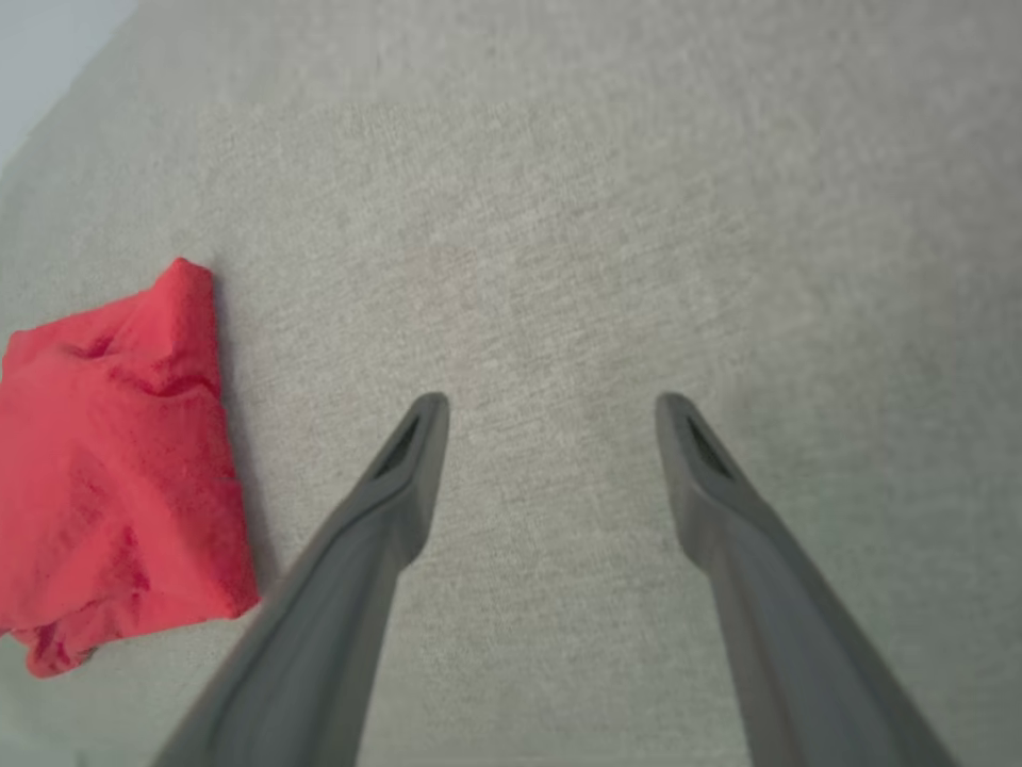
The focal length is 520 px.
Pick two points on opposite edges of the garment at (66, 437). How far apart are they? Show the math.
True size ≈ 17.1 cm
Endpoints: (50, 324), (96, 644)
Apparent size = √((96 − 50)² + (644 − 324)²) = 323 px
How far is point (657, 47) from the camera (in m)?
0.155
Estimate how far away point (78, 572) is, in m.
0.227
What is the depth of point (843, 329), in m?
0.131
